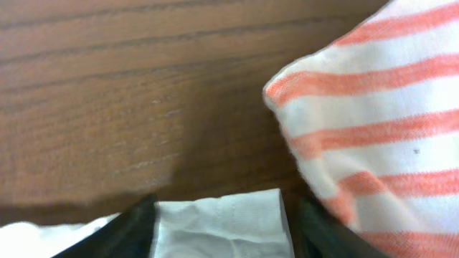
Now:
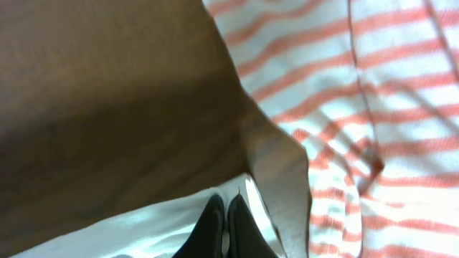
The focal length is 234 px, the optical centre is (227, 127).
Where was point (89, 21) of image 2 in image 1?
[92, 139]
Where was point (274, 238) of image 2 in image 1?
out of view
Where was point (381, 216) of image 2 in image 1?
out of view
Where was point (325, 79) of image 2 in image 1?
out of view
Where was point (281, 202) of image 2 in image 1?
out of view
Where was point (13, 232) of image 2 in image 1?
out of view
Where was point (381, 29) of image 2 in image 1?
out of view
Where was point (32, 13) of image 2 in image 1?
[21, 108]
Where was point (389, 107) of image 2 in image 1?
out of view
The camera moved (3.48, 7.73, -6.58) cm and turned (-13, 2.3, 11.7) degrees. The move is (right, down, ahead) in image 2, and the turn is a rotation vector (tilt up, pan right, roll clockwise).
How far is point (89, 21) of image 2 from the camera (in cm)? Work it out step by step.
Same point in image 1: (92, 139)
Lens distortion: small
Corrected for the turn = (92, 139) rotated by (13, -2.3, -11.7) degrees = (79, 115)
Parallax in y = 115 − 21 = 94 px
Pixels from centre = 115 − 127 = -12 px
Depth = (focal length × move down − pixels from centre × move ahead) / parallax = (234 × 7.73 − (-12) × (-6.58)) / 94 = (1808.82 − 78.96) / 94 = 1729.86 / 94 = 18.4 cm
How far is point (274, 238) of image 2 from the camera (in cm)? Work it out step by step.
Same point in image 1: out of view, so can't triangulate
Depth by eye ≈ 18.8 cm
